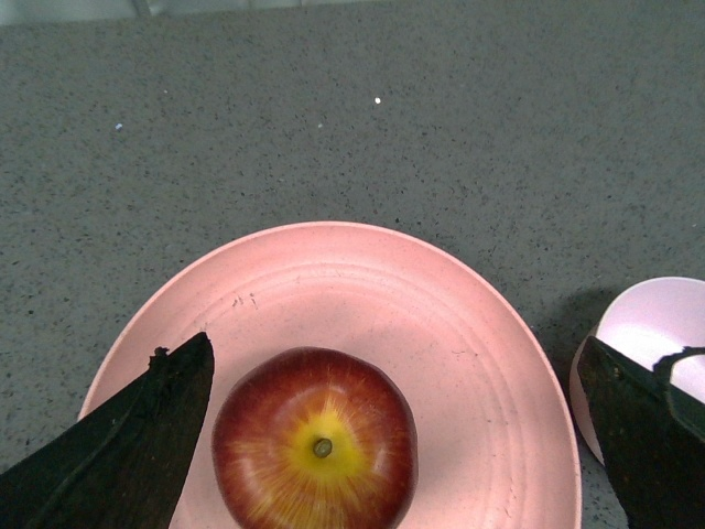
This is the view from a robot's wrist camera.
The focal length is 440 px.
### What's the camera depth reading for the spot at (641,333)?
255mm, roughly.

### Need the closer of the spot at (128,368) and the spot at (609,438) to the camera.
the spot at (609,438)

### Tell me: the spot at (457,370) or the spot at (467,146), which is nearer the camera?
Going with the spot at (457,370).

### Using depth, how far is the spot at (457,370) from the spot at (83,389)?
Estimated: 192mm.

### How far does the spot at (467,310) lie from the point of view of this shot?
239mm or so.

